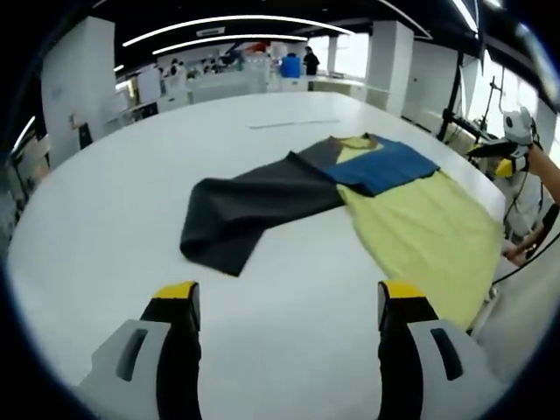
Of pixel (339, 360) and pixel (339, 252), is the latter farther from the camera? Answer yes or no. Yes.
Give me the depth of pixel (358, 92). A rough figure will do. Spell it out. Ninety-nine inches.
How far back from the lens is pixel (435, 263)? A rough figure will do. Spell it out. Seven inches.
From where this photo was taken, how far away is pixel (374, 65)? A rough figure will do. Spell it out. One hundred eighteen inches.
